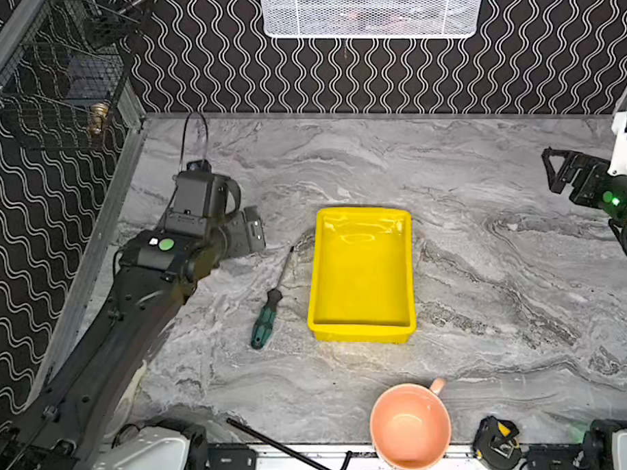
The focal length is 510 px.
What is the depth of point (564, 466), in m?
0.763
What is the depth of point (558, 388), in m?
0.847
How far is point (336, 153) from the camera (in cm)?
116.2
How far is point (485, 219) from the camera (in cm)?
104.9
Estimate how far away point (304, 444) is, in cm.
79.5
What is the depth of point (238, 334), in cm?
89.8
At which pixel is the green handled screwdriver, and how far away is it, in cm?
(264, 323), 88.4 cm
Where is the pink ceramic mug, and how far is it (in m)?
(411, 422), 0.800 m
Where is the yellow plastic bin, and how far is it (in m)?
(363, 261), 0.984 m
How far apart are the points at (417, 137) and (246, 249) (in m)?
0.589
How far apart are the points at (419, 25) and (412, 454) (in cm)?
70.5
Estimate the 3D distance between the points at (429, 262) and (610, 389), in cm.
36.2
